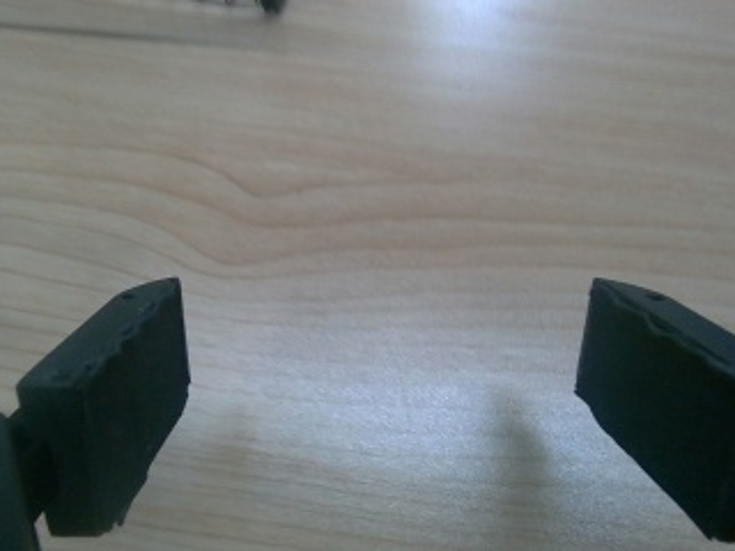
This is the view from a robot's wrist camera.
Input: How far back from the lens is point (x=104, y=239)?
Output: 0.142 m.
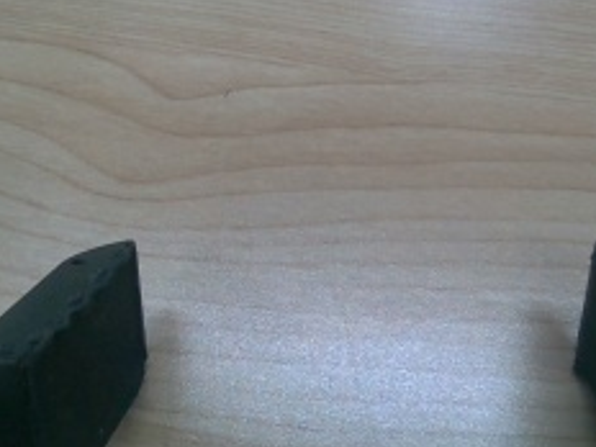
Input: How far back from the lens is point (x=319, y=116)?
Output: 0.134 m.
